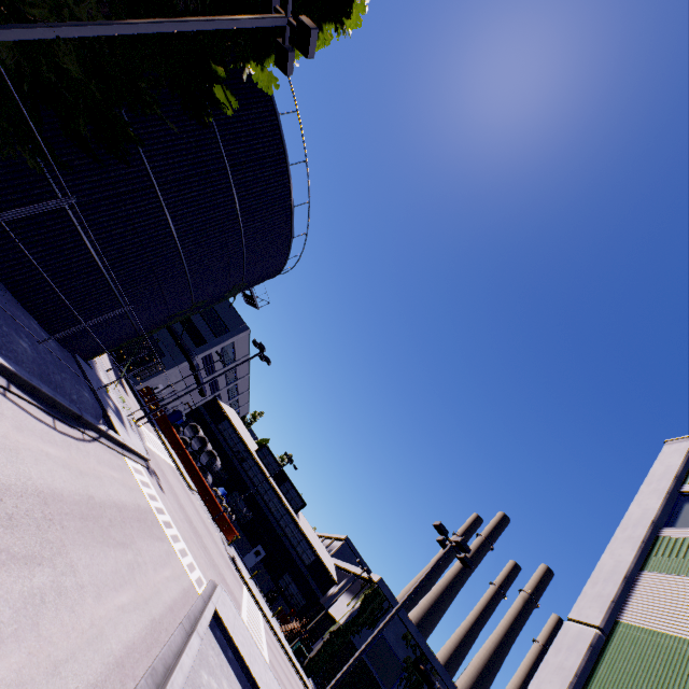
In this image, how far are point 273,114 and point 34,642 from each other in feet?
58.7

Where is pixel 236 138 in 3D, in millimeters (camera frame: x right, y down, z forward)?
(-4642, -8846, 14781)

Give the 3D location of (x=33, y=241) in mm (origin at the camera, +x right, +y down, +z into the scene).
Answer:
(-10833, -3586, 12016)

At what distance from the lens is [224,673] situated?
1156cm

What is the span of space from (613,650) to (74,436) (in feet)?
48.4

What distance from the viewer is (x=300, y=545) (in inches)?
1778

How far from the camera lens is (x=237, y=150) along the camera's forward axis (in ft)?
49.1

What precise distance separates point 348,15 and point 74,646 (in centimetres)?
1914

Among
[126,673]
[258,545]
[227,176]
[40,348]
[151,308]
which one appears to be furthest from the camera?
[258,545]

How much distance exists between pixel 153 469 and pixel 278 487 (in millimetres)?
32926

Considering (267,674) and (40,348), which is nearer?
(40,348)

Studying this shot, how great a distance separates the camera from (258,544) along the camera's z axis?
45.7 metres

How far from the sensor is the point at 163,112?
42.6ft

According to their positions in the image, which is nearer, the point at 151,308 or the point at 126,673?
the point at 126,673

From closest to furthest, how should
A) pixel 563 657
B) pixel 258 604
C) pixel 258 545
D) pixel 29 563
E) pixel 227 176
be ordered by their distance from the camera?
pixel 29 563
pixel 563 657
pixel 227 176
pixel 258 604
pixel 258 545

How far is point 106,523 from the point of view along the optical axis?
8.76 metres

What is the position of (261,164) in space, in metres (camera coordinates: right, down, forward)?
(-3.84, -8.30, 15.86)

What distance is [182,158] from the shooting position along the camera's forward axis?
13.8m

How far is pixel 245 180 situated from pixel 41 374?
10992 mm

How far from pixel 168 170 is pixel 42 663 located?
14.7 metres

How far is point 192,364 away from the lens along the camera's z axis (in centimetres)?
4203

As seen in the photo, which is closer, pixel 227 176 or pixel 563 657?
pixel 563 657

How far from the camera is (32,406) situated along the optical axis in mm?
8680
